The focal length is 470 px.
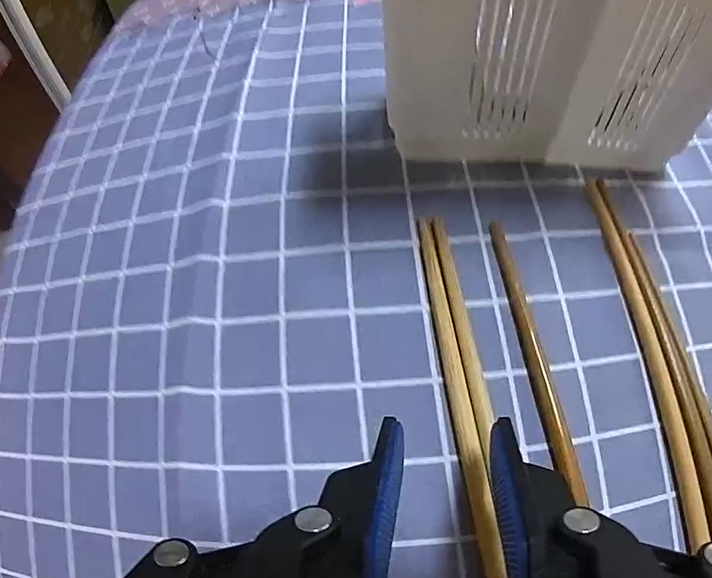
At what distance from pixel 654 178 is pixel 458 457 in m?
0.160

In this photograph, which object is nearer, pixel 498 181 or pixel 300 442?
pixel 300 442

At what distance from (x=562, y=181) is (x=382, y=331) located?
0.347 feet

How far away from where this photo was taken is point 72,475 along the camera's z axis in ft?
0.513

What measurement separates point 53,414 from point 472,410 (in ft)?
0.582

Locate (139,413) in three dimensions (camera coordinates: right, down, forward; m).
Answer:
(-0.087, 0.047, 0.165)

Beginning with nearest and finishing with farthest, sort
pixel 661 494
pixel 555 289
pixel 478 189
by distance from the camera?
pixel 661 494
pixel 555 289
pixel 478 189

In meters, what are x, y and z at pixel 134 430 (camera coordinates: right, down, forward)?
(-0.090, 0.053, 0.162)

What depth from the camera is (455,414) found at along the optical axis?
15.0 centimetres

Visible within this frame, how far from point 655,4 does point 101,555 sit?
27.9 centimetres

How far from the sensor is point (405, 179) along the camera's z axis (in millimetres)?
197

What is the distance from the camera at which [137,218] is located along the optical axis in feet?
0.680

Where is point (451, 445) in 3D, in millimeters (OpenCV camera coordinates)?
(31, 53, 147)

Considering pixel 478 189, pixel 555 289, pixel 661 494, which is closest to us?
pixel 661 494

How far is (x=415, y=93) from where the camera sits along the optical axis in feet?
0.534

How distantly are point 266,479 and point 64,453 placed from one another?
0.316 ft

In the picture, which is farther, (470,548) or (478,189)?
(478,189)

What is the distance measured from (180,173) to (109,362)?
9.6 cm

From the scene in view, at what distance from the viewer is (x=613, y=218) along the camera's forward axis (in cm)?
17.6

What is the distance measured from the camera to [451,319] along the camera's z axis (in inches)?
6.53

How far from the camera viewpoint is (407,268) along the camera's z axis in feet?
0.583

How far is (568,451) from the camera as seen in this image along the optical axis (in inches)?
5.37

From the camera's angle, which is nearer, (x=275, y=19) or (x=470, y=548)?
(x=470, y=548)
